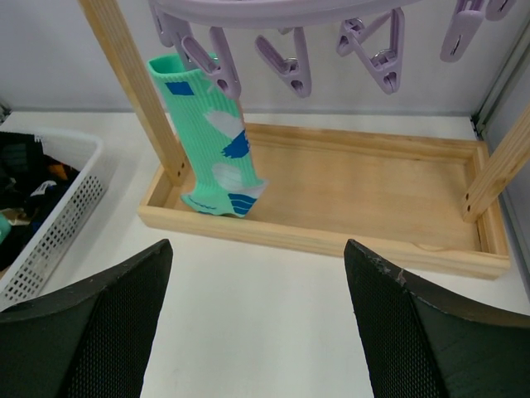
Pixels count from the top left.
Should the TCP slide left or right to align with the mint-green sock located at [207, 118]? left
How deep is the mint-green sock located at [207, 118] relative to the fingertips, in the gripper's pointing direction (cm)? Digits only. 18.1
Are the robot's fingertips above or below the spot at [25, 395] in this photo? above
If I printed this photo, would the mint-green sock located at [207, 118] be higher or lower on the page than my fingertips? higher
